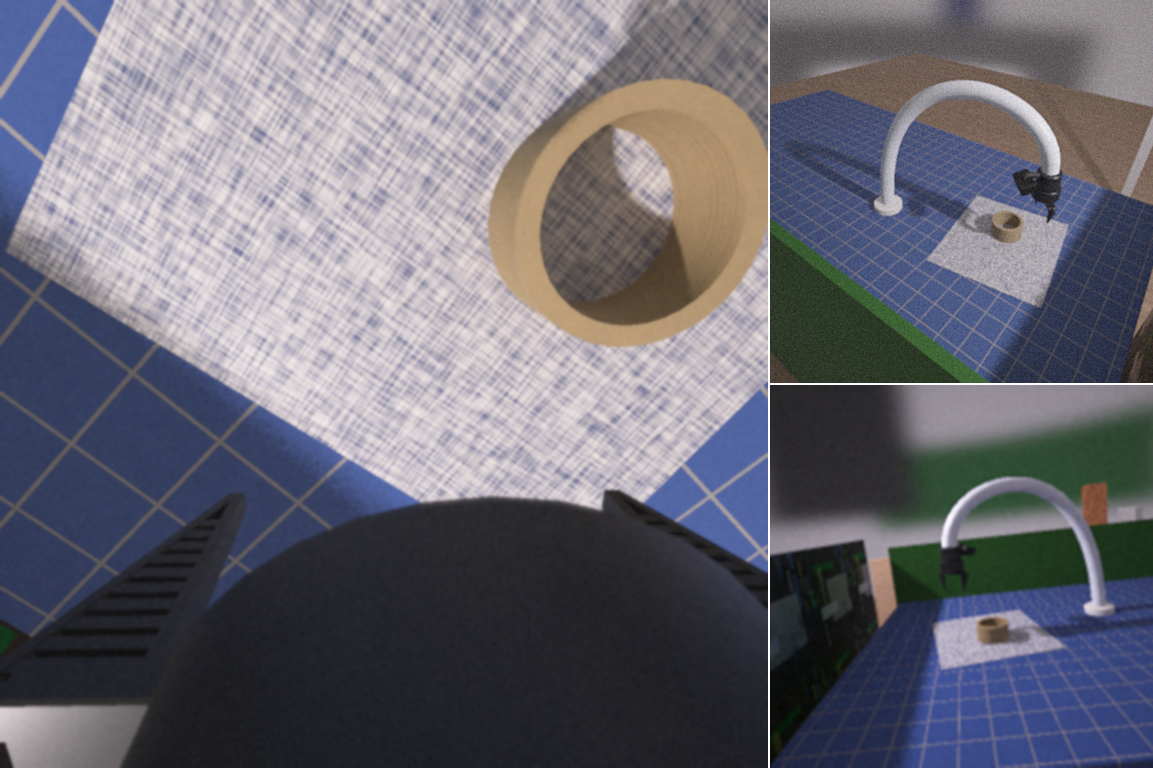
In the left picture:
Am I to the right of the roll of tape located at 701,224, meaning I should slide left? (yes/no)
No.
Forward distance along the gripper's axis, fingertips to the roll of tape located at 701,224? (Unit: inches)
4.9
